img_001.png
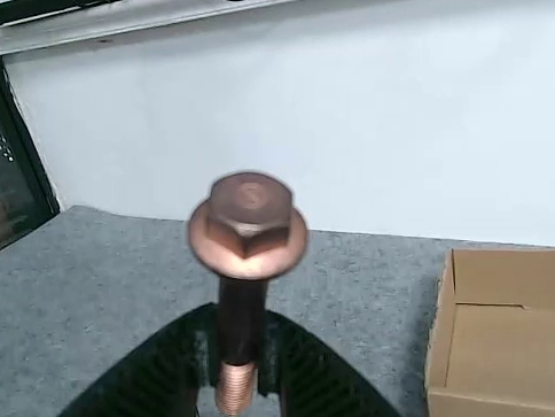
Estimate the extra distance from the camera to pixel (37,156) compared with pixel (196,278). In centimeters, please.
20.8

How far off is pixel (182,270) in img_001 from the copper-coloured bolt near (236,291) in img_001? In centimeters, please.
46.4

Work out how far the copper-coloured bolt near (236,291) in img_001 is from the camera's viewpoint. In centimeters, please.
10.2

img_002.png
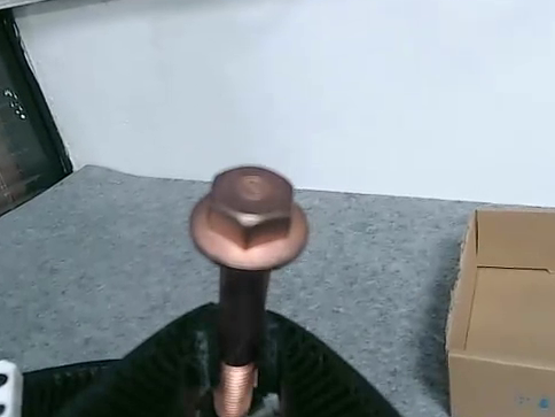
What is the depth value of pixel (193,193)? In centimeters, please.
63.3

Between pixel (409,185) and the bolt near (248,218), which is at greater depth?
pixel (409,185)

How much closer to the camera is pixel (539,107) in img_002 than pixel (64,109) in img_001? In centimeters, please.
25.0

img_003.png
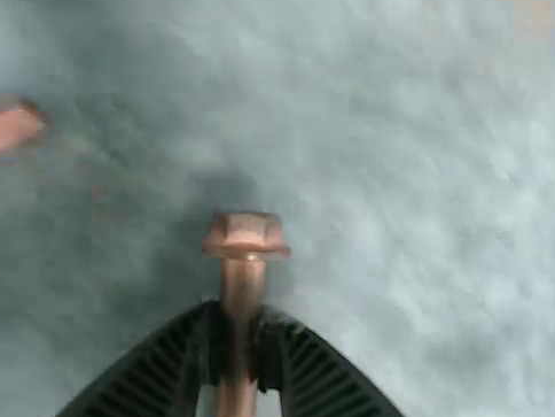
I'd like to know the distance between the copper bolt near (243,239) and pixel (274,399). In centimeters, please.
5.0

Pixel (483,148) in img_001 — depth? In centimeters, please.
46.3

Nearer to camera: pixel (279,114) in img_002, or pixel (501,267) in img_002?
pixel (501,267) in img_002

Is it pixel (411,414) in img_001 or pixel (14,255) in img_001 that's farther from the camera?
pixel (14,255) in img_001

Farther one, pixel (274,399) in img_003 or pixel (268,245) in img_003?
pixel (274,399) in img_003

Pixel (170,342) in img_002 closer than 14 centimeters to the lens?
yes

